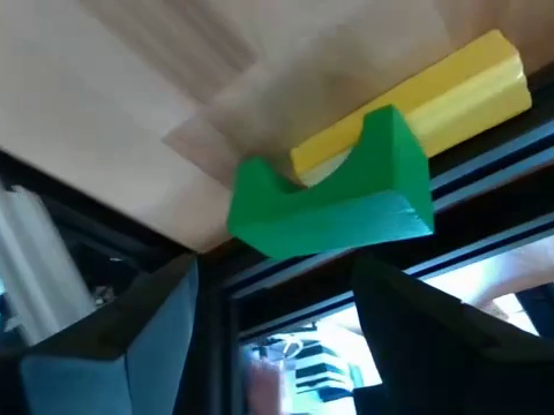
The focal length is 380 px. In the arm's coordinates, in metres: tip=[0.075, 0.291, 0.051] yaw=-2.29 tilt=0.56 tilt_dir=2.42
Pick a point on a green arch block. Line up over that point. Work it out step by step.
Green arch block: at (336, 201)
Going straight down, the gripper lands at: (278, 222)
Gap right in the image ≈ 0.015 m
Gap up in the image ≈ 0.015 m
Image right, in the arm's axes = (cos(yaw), sin(yaw)) = (cos(-2.29), sin(-2.29)) = (-0.659, -0.752)
Image up, in the arm's axes = (-sin(yaw), cos(yaw)) = (0.752, -0.659)
Move = gap right × image right + gap up × image up = 0.015 × (-0.659, -0.752) + 0.015 × (0.752, -0.659) = (0.001, -0.021) m
Target = tip + move = (0.075, 0.291) + (0.001, -0.021) = (0.076, 0.270) m
Length of the move = √(0.001² + (-0.021)²) = 0.021 m
Lined up to begin with (within 0.02 m)? 0.021 ≥ 0.02, so no
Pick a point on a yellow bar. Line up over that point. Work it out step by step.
Yellow bar: at (428, 97)
Going straight down, the gripper lands at: (278, 222)
Gap right in the image ≈ 0.045 m
Gap up in the image ≈ 0.027 m
Image right, in the arm's axes = (cos(yaw), sin(yaw)) = (cos(-2.29), sin(-2.29)) = (-0.659, -0.752)
Image up, in the arm's axes = (-sin(yaw), cos(yaw)) = (0.752, -0.659)
Move = gap right × image right + gap up × image up = 0.045 × (-0.659, -0.752) + 0.027 × (0.752, -0.659) = (-0.009, -0.052) m
Target = tip + move = (0.075, 0.291) + (-0.009, -0.052) = (0.066, 0.239) m
Length of the move = √((-0.009)² + (-0.052)²) = 0.053 m
Lined up to begin with (within 0.02 m)? 0.053 ≥ 0.02, so no
